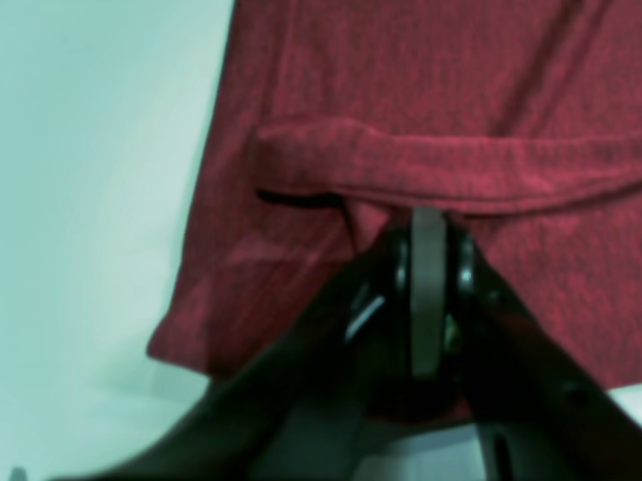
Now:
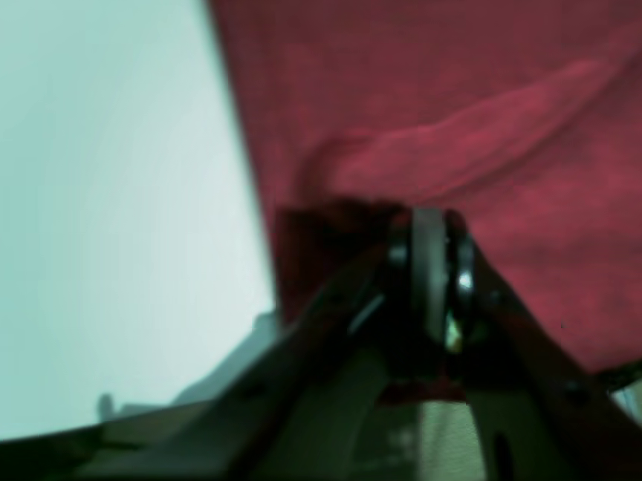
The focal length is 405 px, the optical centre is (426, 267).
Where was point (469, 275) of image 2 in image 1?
on the gripper
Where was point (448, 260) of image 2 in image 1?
on the gripper
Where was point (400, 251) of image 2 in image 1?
on the gripper
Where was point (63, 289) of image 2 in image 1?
out of view
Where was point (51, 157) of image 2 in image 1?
out of view
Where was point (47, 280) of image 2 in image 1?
out of view
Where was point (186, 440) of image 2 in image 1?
on the gripper
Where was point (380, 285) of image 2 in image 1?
on the gripper
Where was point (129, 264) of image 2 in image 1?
out of view
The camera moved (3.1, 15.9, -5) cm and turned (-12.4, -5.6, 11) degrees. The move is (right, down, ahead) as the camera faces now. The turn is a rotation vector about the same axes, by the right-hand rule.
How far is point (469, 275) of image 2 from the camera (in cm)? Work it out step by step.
Match in image 1: it moves with the camera, so can't triangulate
Depth by eye ≈ 9.3 cm
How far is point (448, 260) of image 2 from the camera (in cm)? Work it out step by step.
Match in image 1: it moves with the camera, so can't triangulate
Depth by eye ≈ 9.7 cm
